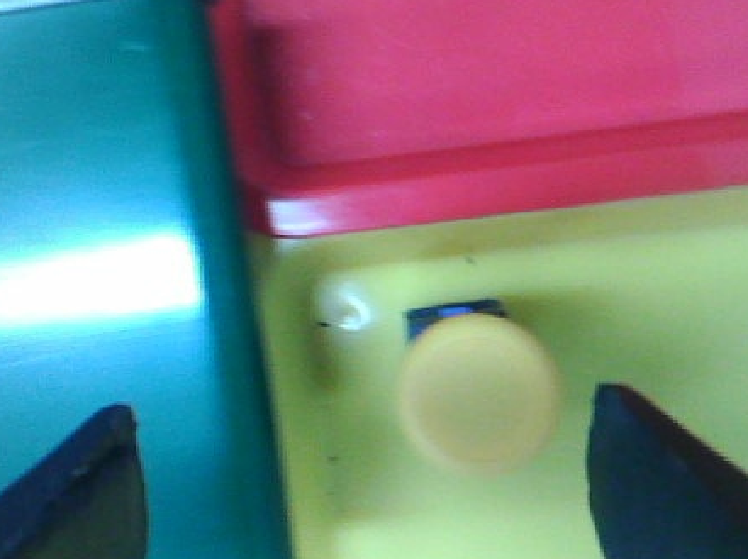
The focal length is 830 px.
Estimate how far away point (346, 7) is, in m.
0.27
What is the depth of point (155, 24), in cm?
20.2
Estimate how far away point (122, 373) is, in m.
0.20
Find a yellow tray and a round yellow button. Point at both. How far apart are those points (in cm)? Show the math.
Yellow tray: pixel (735, 305), depth ~ 26.4 cm
Round yellow button: pixel (479, 392), depth ~ 19.2 cm
Gap in the image plane ~ 9.2 cm
Depth gap = 26.4 - 19.2 = 7.2 cm
Straight-line distance = sqrt(gap in the image plane**2 + depth gap**2) = sqrt(9.2**2 + 7.2**2) = 11.7 cm
